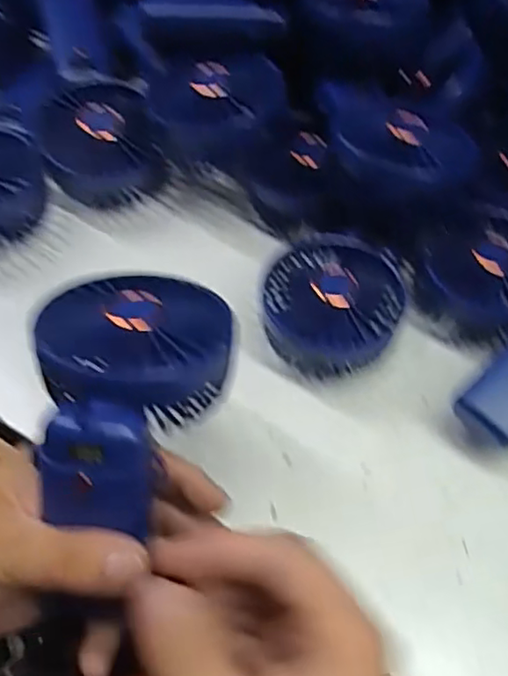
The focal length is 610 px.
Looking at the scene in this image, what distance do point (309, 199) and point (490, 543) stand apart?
0.797 feet

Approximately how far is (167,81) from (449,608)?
0.356 metres

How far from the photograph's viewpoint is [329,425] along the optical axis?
361 mm

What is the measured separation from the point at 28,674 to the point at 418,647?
0.291 metres

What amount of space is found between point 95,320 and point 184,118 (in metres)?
0.166

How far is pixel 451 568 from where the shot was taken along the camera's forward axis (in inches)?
12.28

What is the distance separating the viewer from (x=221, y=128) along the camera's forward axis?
388mm

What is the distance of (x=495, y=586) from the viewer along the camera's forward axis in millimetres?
306

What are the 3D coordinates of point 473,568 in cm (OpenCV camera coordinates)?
(12.0, 12.7, 31.1)

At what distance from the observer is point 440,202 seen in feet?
1.319

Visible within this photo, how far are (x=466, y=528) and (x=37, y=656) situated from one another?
1.062ft

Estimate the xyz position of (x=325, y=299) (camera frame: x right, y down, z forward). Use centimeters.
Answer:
(4.3, -2.0, 35.9)

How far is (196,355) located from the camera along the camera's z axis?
26.1 cm

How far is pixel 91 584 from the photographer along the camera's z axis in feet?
0.735

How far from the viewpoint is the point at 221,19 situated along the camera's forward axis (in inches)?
16.57

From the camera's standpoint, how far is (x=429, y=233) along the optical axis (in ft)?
1.362

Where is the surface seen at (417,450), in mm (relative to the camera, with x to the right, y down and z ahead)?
(98, 68, 350)
